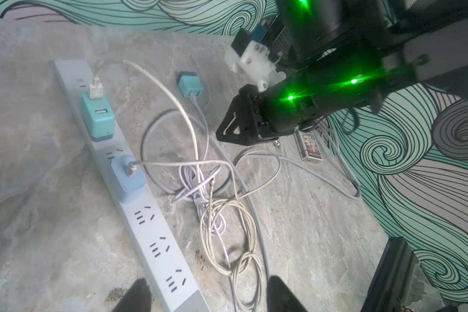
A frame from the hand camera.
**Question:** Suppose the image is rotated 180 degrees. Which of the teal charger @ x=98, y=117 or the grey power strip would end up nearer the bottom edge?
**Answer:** The teal charger.

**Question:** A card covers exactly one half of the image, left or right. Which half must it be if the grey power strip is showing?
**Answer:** Right.

